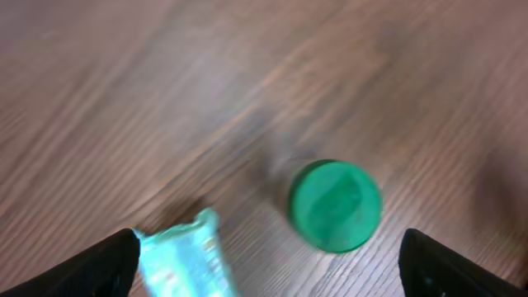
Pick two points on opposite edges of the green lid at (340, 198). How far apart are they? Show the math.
Physical size ≈ 6.5 cm
Edge pixels: (302, 237), (366, 173)
Size in pixels = √((366 − 302)² + (237 − 173)²) = 91 px
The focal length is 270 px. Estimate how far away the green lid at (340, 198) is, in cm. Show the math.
Depth = focal length × physical size / size in pixels = 270 × 6.5 / 91 = 19.3 cm
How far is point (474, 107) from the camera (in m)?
0.297
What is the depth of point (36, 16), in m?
0.240
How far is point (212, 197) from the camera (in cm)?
26.0
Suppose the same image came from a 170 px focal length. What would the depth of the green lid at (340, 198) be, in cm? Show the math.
Depth = focal length × physical size / size in pixels = 170 × 6.5 / 91 = 12.1 cm
